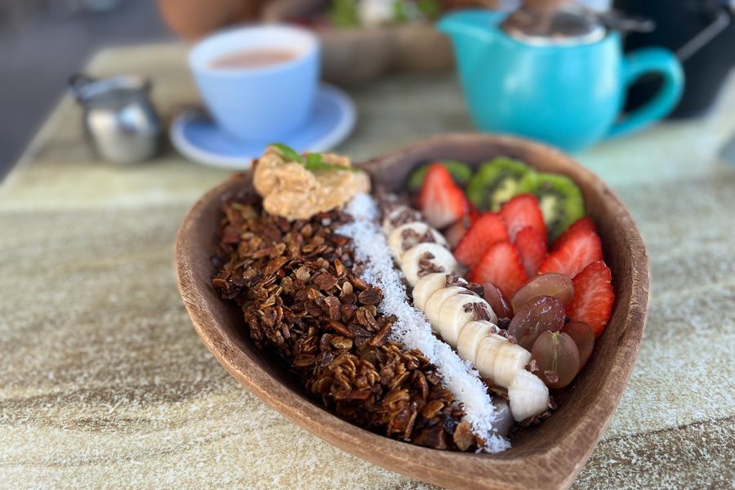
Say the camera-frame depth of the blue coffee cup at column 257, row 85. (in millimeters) roughly 624 millimetres
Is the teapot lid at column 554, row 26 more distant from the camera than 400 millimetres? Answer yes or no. yes
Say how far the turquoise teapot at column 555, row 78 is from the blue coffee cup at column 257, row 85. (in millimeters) roughly 224 millimetres
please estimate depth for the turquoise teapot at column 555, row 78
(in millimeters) roughly 584 millimetres
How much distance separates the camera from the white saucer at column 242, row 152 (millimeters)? roughly 661 millimetres
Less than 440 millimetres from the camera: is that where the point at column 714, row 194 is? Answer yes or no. no
